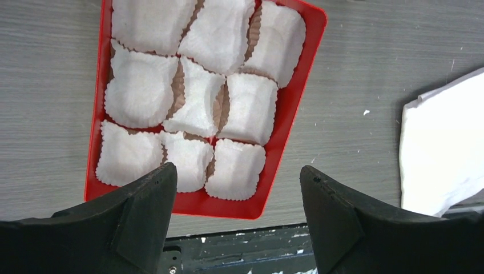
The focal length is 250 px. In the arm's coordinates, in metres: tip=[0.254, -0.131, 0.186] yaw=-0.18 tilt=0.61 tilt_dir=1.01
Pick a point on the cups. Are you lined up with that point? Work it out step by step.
Cups: at (200, 105)
Where the gripper would land, going straight down: (206, 113)
Error right in the image ~ -0.007 m
Error up in the image ~ 0.010 m
Image right, in the arm's axes = (cos(yaw), sin(yaw)) = (cos(-0.18), sin(-0.18)) = (0.984, -0.179)
Image up, in the arm's axes = (-sin(yaw), cos(yaw)) = (0.179, 0.984)
Move = error right * image right + error up * image up = -0.007 * (0.984, -0.179) + 0.010 * (0.179, 0.984) = (-0.005, 0.011) m
Target = tip + move = (0.254, -0.131) + (-0.005, 0.011) = (0.249, -0.120) m
Distance to move = sqrt((-0.005)**2 + 0.011**2) = 0.012 m
Lined up (within 0.02 m)? 0.012 < 0.02, so yes
